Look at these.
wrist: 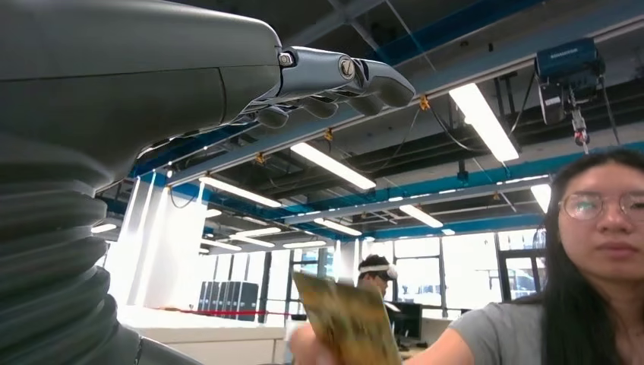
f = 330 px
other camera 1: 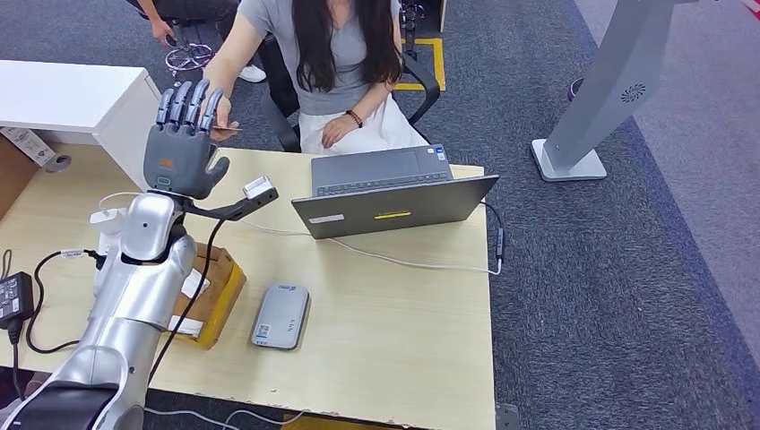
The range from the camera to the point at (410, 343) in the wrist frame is 245 centimetres.
